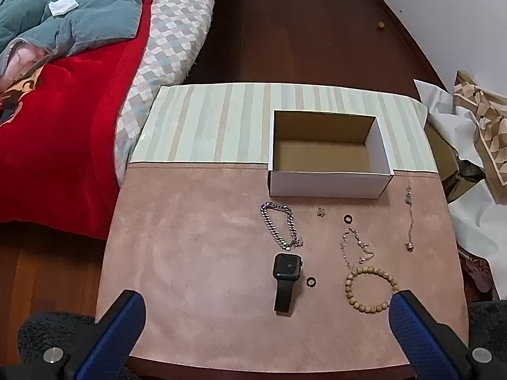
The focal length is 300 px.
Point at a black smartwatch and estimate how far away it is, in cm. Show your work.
Pixel: (286, 271)
Edges: (280, 313), (289, 253)
Apparent size = sqrt((289 - 280)^2 + (313 - 253)^2) = 61 px
Physical size ≈ 7.9 cm
Depth = focal length * physical size / apparent size = 300 * 7.9 / 61 = 38.9 cm
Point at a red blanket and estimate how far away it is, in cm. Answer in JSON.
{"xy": [34, 158], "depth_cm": 48.4}
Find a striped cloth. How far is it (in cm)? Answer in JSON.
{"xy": [219, 123], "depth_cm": 54.0}
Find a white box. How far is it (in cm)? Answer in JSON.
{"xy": [321, 154], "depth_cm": 50.4}
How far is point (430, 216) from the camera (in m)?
0.451
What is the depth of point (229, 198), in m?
0.465
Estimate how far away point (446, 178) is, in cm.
83.3
